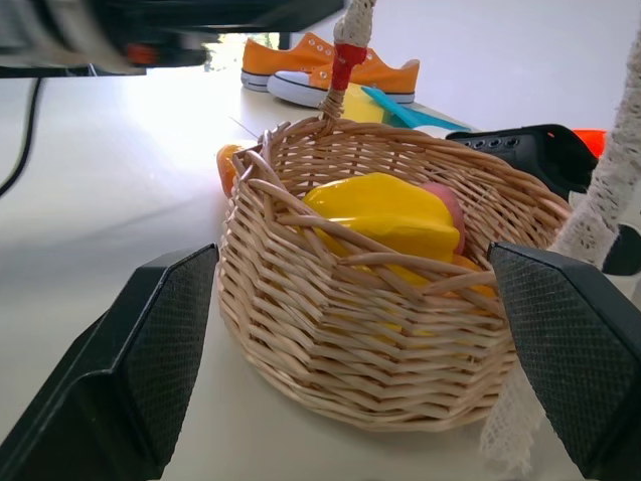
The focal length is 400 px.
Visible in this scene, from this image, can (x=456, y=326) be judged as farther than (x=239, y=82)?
No

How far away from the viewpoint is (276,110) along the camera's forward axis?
2.101ft

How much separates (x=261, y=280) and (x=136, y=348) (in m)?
0.129

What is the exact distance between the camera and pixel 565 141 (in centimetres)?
31.6

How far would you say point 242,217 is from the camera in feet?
0.644

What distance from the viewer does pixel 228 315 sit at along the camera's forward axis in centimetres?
23.1

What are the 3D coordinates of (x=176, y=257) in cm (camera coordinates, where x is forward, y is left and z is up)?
(8.3, 3.0, -0.3)

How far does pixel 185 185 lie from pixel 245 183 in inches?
8.80

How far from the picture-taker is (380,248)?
0.492 ft

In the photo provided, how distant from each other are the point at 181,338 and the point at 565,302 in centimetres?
7.2

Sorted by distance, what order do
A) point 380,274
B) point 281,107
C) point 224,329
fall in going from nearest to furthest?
point 380,274, point 224,329, point 281,107

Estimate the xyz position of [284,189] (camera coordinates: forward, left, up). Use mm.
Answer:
(172, 16, 22)

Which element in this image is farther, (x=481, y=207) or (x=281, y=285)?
(x=481, y=207)

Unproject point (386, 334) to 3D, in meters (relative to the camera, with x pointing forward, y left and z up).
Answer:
(0.165, -0.028, -0.039)

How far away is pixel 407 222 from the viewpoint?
0.211 meters

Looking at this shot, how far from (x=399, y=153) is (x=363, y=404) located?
190mm

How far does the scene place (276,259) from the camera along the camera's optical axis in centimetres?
17.6

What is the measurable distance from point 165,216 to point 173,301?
285mm

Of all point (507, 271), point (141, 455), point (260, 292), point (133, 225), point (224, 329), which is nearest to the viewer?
point (141, 455)

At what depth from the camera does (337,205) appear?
0.720 feet

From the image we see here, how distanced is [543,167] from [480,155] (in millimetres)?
78

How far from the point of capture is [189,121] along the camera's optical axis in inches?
21.57

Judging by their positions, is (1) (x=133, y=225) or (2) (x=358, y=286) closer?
(2) (x=358, y=286)
